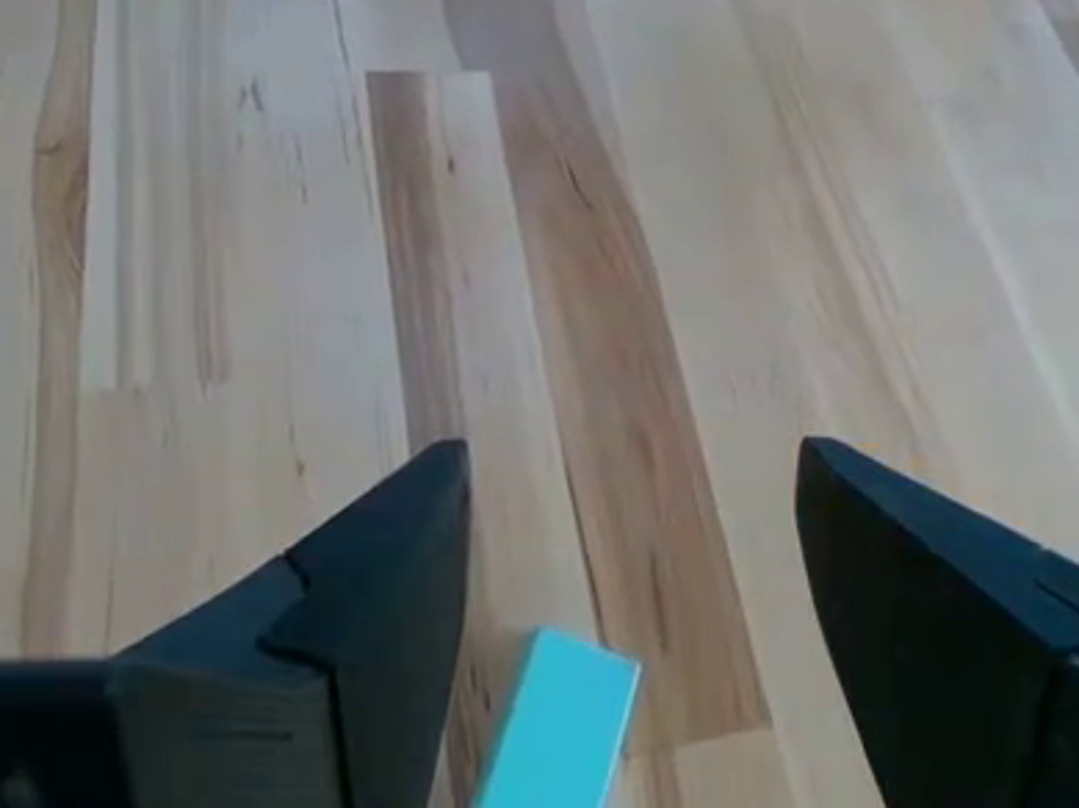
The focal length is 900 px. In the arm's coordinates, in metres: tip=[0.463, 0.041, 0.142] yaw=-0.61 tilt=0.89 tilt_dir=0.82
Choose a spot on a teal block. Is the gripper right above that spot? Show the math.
Teal block: at (557, 754)
Going straight down, the gripper lands at: (502, 669)
Error right in the image ≈ 0.013 m
Error up in the image ≈ -0.022 m
Image right, in the arm's axes = (cos(yaw), sin(yaw)) = (cos(-0.61), sin(-0.61)) = (0.820, -0.573)
Image up, in the arm's axes = (-sin(yaw), cos(yaw)) = (0.573, 0.820)
Move = error right × image right + error up × image up = 0.013 × (0.820, -0.573) + (-0.022) × (0.573, 0.820) = (-0.002, -0.025) m
Goal = tip + move = (0.463, 0.041) + (-0.002, -0.025) = (0.461, 0.016) m
Distance to move = √((-0.002)² + (-0.025)²) = 0.025 m
Lined up (within 0.02 m)? 0.025 ≥ 0.02, so no
